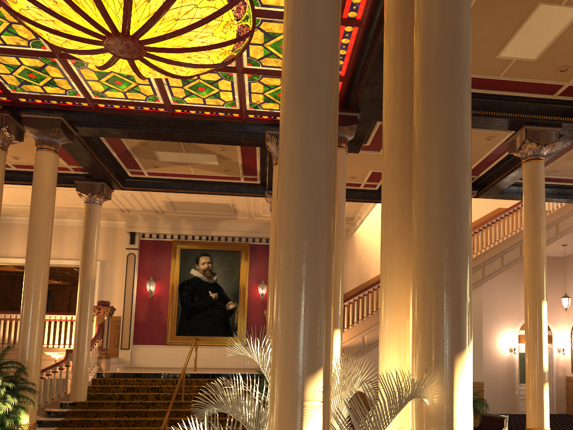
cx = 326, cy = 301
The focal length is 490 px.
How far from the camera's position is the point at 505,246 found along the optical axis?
13698mm

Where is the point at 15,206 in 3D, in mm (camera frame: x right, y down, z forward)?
(-9308, -2861, 14597)

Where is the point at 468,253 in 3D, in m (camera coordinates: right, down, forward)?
(0.83, -0.28, 2.82)

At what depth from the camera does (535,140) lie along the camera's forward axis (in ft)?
26.5

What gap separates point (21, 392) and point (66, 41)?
5128mm

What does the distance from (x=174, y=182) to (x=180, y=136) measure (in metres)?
3.22

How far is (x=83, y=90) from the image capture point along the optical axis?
25.2 feet

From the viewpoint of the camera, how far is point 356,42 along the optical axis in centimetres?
642

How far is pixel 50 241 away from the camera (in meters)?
8.04

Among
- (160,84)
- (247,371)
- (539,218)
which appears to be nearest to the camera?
(160,84)

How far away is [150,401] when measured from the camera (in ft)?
35.7

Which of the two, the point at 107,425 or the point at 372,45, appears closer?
the point at 372,45

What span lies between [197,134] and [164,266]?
8.17m

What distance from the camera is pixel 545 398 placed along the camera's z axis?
7782mm

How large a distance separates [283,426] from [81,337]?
9726mm

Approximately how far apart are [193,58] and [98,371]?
844 cm

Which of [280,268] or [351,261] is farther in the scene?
[351,261]

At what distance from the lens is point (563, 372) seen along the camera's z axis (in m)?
17.6

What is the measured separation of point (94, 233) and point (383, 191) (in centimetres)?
932

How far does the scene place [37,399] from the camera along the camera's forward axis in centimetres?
778

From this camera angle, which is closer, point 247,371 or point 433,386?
point 433,386

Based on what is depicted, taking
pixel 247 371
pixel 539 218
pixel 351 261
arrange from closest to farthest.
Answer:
pixel 539 218 → pixel 247 371 → pixel 351 261

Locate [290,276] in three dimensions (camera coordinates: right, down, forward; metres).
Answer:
(-0.19, -0.14, 2.66)
